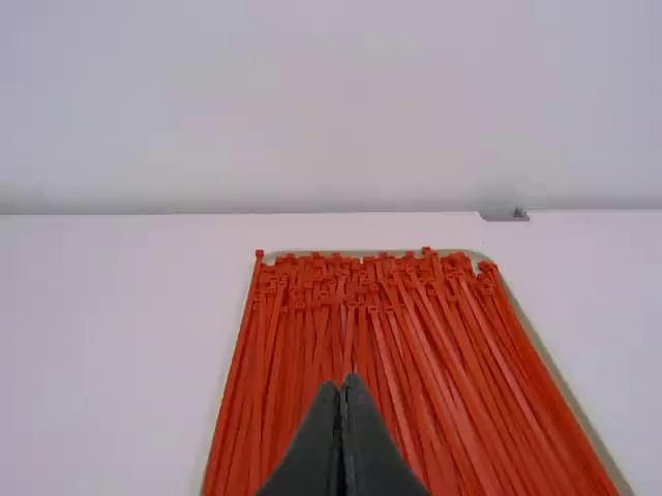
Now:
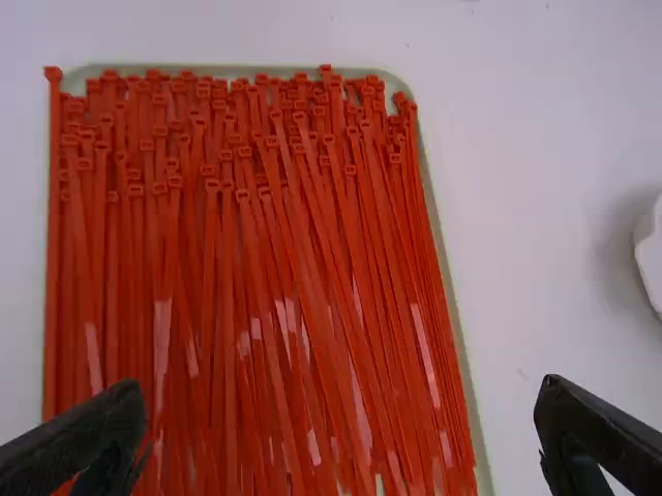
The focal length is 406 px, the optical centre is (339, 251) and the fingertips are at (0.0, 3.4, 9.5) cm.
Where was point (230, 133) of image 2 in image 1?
[363, 280]
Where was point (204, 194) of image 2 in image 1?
[345, 309]
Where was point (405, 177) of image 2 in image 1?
[497, 301]
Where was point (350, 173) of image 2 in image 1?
[452, 300]
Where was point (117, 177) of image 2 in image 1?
[288, 299]
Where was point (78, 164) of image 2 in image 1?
[266, 290]
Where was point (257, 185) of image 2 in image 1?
[383, 306]
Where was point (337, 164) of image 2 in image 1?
[441, 295]
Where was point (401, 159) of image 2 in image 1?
[491, 292]
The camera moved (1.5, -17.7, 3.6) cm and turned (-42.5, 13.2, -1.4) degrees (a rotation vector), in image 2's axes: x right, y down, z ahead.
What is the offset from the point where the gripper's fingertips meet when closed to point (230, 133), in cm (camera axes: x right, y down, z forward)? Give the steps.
In image 1: (363, 280)
Lens distortion: small
Without the rotation = (363, 280) rotated by (42.5, -13.2, 1.4) degrees = (261, -76)
Shift in y = -76 - 133 = -209 px
Pixels from centre = -76 - 251 = -327 px
Depth = (focal length · move down - pixels from centre · move ahead) / shift = (406 · (-17.7) - (-327) · 3.6) / (-209) = (-7186.2 - (-1177.2)) / (-209) = -6009 / (-209) = 28.8 cm
Right of the camera ≈ -7.9 cm
Down from the camera ≈ -8.5 cm
Offset = (right, down, depth) - fingertips = (-7.9, -8.5, 28.8) - (0.0, 3.4, 9.5) = (-7.9, -11.9, 19.3) cm
Would closing now pinch that exact spot? no
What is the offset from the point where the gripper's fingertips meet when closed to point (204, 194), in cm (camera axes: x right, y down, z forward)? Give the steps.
In image 1: (345, 309)
Lens distortion: small
Without the rotation = (345, 309) rotated by (42.5, -13.2, 1.4) degrees = (239, -33)
Shift in y = -33 - 194 = -227 px
Pixels from centre = -33 - 251 = -284 px
Depth = (focal length · move down - pixels from centre · move ahead) / shift = (406 · (-17.7) - (-284) · 3.6) / (-227) = (-7186.2 - (-1022.4)) / (-227) = -6163.8 / (-227) = 27.2 cm
Right of the camera ≈ -9.2 cm
Down from the camera ≈ -3.9 cm
Offset = (right, down, depth) - fingertips = (-9.2, -3.9, 27.2) - (0.0, 3.4, 9.5) = (-9.2, -7.3, 17.7) cm
Would closing now pinch that exact spot? no
